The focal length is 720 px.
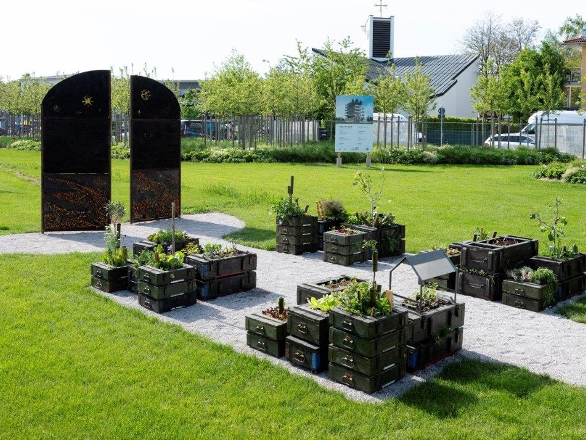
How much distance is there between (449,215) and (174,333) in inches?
389

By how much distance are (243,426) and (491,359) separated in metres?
2.93

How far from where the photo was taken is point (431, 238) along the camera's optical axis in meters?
13.9

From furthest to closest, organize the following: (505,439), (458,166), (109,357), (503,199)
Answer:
(458,166) → (503,199) → (109,357) → (505,439)

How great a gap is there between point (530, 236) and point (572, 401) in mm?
7861

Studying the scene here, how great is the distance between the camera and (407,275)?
441 inches

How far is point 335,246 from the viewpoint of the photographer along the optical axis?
11910 millimetres

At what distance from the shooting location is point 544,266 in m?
9.89

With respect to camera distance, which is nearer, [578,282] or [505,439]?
[505,439]

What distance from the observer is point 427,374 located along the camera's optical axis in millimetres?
7107

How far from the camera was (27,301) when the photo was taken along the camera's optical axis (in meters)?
9.38

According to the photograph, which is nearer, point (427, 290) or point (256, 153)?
point (427, 290)

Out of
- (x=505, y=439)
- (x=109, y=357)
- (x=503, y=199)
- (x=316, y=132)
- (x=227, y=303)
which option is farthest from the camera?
(x=316, y=132)

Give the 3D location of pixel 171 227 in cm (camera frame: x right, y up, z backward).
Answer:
(-262, -16, -1574)

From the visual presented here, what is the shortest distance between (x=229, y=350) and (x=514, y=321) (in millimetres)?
3594

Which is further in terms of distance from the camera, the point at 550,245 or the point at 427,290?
the point at 550,245

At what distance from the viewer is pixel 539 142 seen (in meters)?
36.7

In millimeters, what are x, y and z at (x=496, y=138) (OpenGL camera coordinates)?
(12485, 5010, -43934)

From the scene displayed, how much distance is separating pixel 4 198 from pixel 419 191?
11.8m

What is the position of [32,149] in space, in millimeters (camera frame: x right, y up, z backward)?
(-16199, 4411, -45955)

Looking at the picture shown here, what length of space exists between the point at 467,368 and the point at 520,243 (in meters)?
3.72

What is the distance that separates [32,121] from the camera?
56.4 meters

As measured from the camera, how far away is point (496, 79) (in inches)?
1815
